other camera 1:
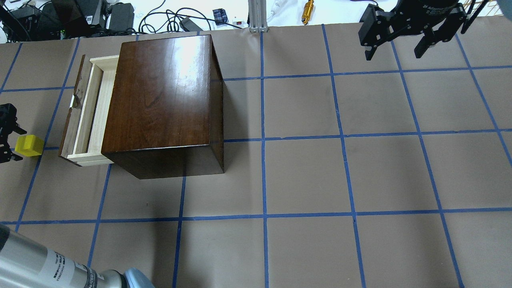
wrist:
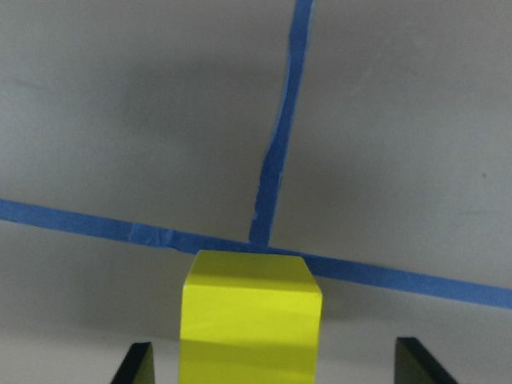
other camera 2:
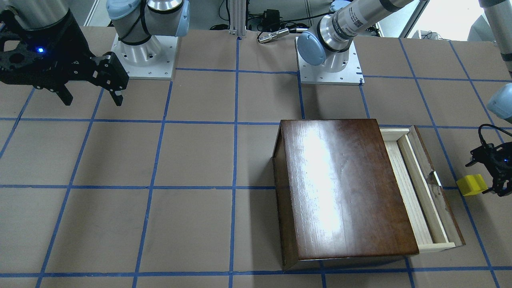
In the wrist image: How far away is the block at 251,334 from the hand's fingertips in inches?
about 0.8 in
